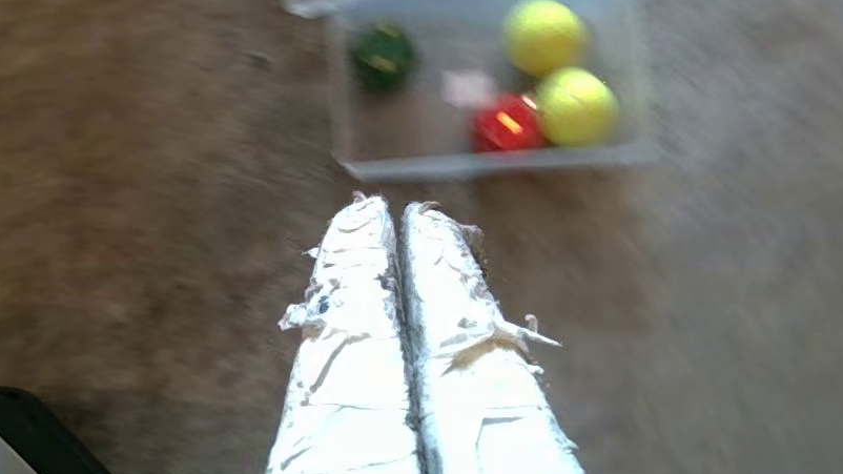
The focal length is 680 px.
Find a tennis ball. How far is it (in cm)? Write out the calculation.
Pixel: (541, 29)
Edges: (507, 47), (581, 22)
Size in the image = √((581 − 507)² + (47 − 22)²) = 78 px
Actual size ≈ 6.7 cm
Distance = focal length × actual size / size in the image = 680 × 6.7 / 78 = 58.4 cm
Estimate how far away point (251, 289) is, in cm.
62.6
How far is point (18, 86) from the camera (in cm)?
65.1
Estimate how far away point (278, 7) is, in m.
0.658
